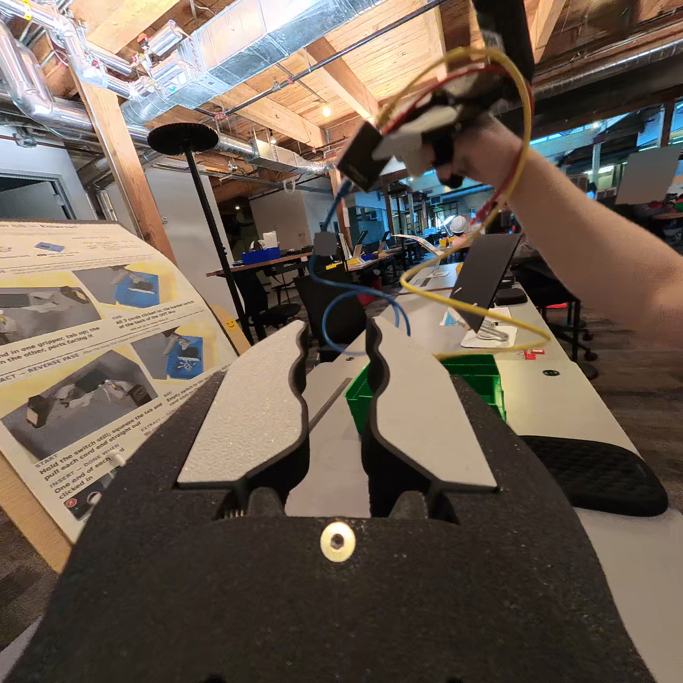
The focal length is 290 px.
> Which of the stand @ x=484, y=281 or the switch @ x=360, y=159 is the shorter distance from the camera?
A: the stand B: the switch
B
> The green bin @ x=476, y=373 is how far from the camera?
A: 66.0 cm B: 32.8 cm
A
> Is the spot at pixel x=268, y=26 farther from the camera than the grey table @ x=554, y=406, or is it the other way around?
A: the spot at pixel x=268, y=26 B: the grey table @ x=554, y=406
A
